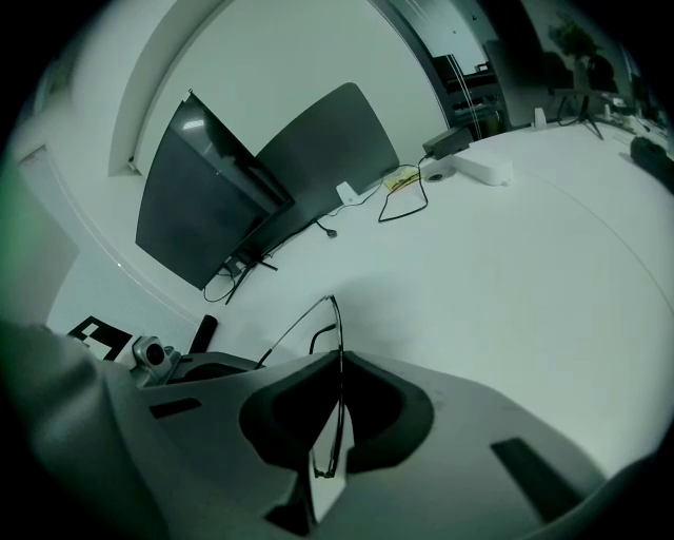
Operator: Of the surface at <230, 362> and the surface at <278, 127>, which lies nearer to the camera?
Robot: The surface at <230, 362>.
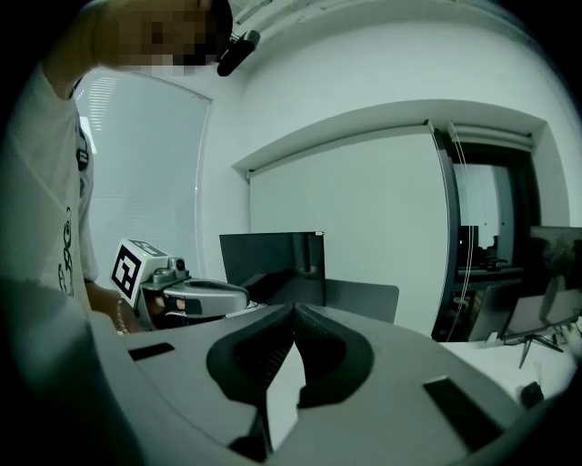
Operator: Of the surface at <235, 265> and the surface at <238, 207>, which lies nearer to the camera?
Robot: The surface at <235, 265>.
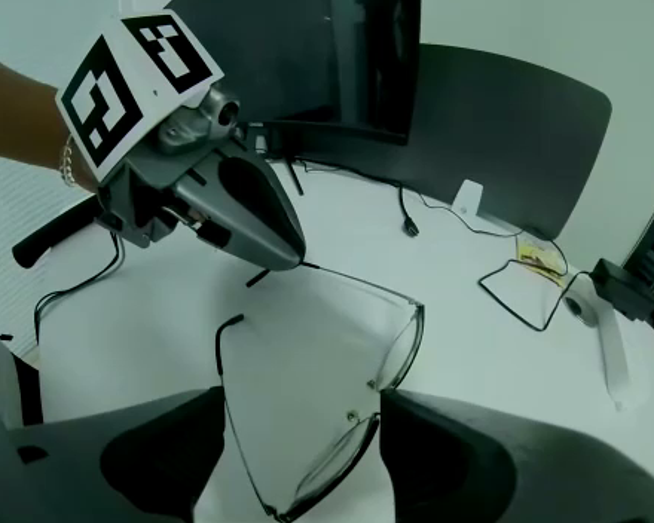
Operator: Of the surface at <127, 135> and the surface at <165, 363>, which lies nearer to the camera?
Robot: The surface at <127, 135>.
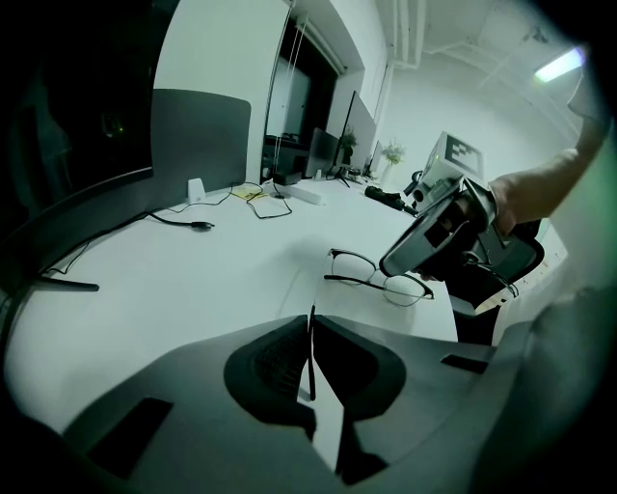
Operator: Of the surface at <273, 160> and the surface at <317, 134>, which lies nearer to the camera?
Robot: The surface at <317, 134>.
